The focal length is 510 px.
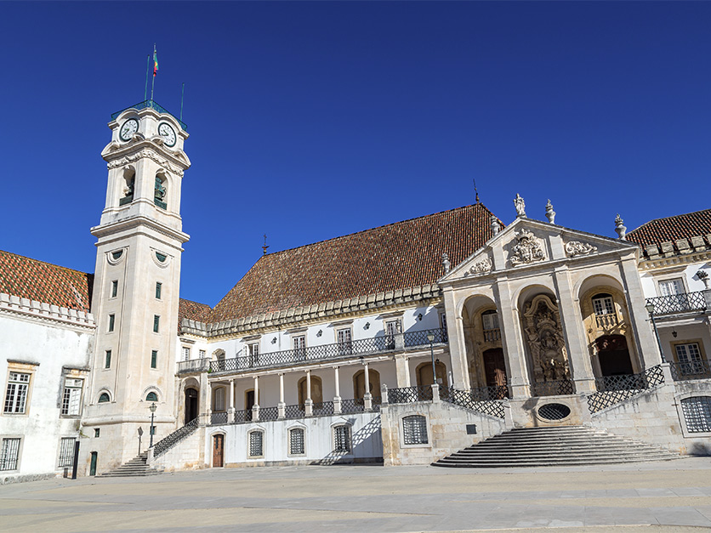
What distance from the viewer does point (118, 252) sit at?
30.9m

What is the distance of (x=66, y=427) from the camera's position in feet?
88.3

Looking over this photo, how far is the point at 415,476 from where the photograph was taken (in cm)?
1612

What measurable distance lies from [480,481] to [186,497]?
7679mm

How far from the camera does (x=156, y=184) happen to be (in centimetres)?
3310

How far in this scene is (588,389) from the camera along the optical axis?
2104cm

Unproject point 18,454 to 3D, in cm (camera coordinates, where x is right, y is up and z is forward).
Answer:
(-1652, -921, 2437)

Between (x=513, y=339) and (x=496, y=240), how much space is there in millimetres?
4829

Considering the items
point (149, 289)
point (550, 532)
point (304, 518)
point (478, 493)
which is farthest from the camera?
point (149, 289)

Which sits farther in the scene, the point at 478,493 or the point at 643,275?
the point at 643,275

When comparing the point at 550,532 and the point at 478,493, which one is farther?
the point at 478,493

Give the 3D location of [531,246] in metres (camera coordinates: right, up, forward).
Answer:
(8.22, 0.91, 24.06)

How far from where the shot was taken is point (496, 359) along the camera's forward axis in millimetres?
26242

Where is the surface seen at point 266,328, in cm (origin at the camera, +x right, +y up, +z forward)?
(-576, -402, 3273)

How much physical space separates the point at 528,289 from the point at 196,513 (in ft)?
61.5

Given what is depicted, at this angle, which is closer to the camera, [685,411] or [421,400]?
[685,411]

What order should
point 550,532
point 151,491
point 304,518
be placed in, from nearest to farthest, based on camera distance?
point 550,532
point 304,518
point 151,491

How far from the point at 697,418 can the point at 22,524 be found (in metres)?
20.4

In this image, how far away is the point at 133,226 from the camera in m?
30.6

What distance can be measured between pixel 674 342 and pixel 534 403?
7.96 meters

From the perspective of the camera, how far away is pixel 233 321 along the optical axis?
112 ft

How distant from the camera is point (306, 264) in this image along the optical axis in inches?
1475

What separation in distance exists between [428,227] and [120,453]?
74.7 feet
